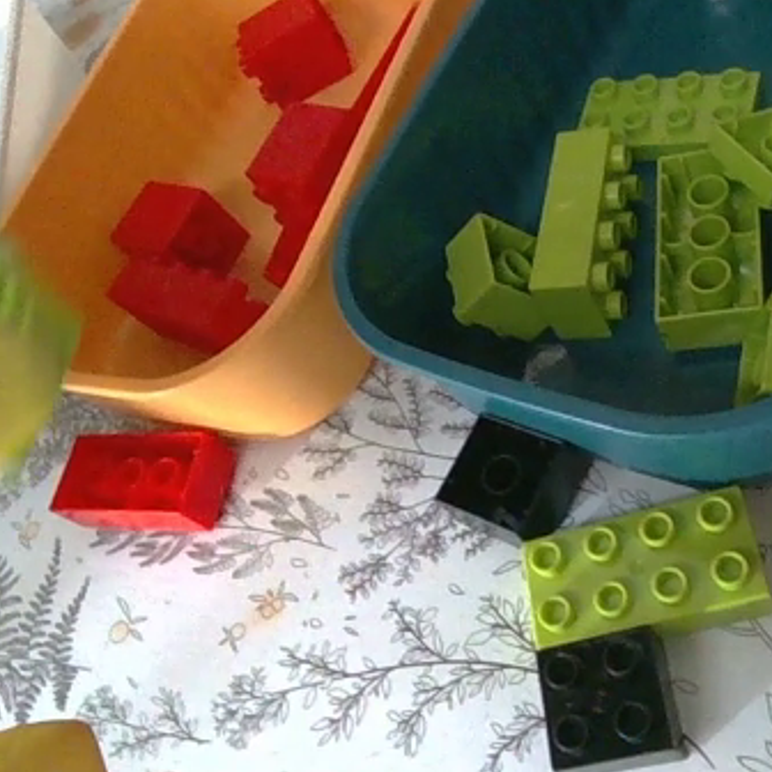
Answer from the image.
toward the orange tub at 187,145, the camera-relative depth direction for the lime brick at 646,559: farther
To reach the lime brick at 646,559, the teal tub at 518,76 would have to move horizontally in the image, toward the right.
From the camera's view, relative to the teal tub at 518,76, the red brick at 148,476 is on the left.
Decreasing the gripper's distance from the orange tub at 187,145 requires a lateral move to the left.
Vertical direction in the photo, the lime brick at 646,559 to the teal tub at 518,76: up.
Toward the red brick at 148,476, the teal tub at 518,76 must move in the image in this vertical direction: down.
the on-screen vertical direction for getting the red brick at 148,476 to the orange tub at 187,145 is up
